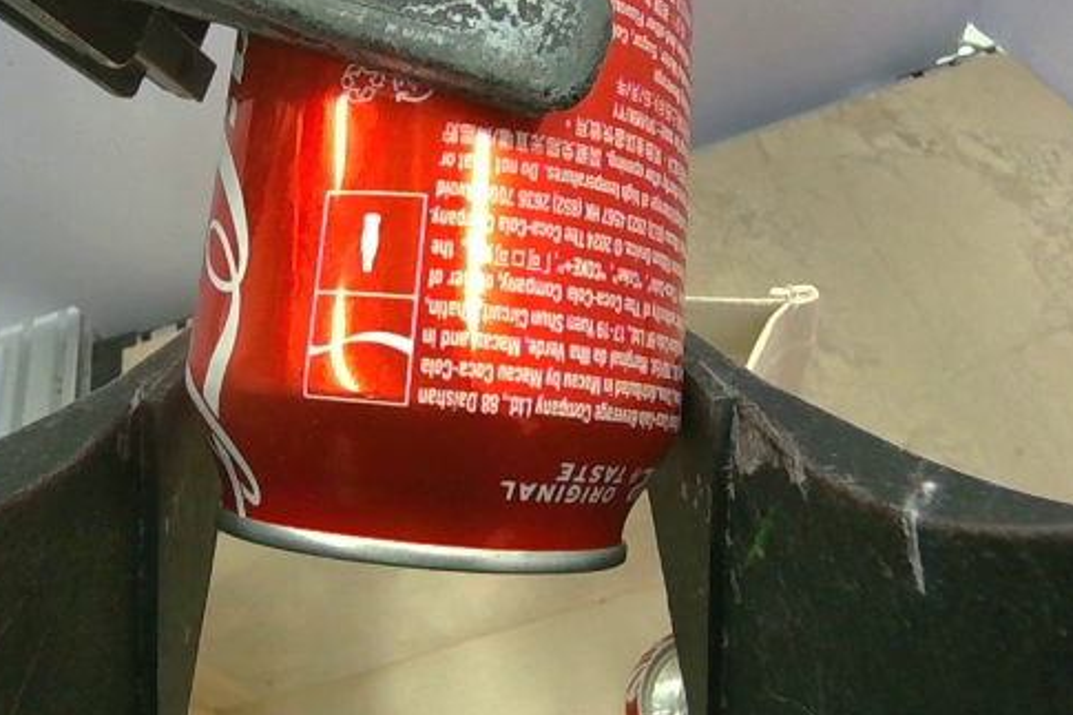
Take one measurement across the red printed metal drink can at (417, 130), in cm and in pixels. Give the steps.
Actual span ≈ 6.2 cm
Endpoints: (223, 125), (688, 137)
Span in pixels = √((688 − 223)² + (137 − 125)²) = 465 px
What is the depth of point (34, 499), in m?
0.07
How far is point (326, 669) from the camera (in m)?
0.46
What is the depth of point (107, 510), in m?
0.08
